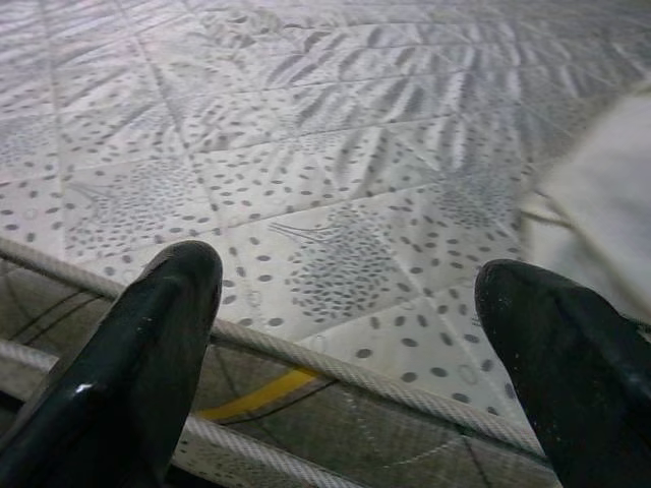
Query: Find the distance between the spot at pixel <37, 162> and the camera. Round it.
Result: In this image, the depth of the spot at pixel <37, 162> is roughly 32 centimetres.
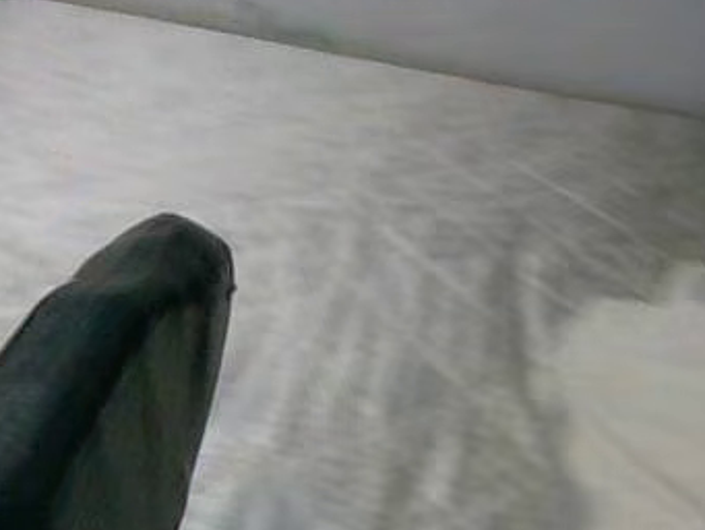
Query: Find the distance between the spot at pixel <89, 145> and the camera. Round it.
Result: In this image, the depth of the spot at pixel <89, 145> is roughly 105 centimetres.
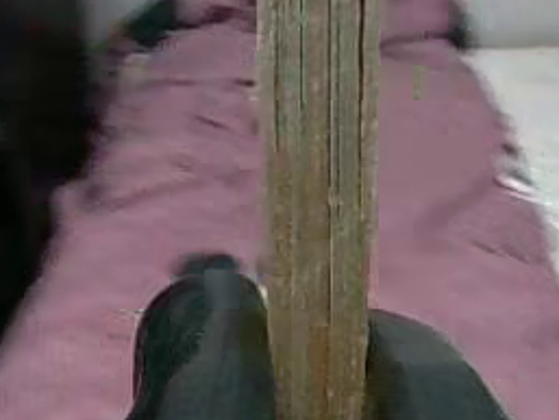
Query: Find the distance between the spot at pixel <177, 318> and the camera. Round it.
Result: In this image, the depth of the spot at pixel <177, 318> is roughly 9 centimetres.
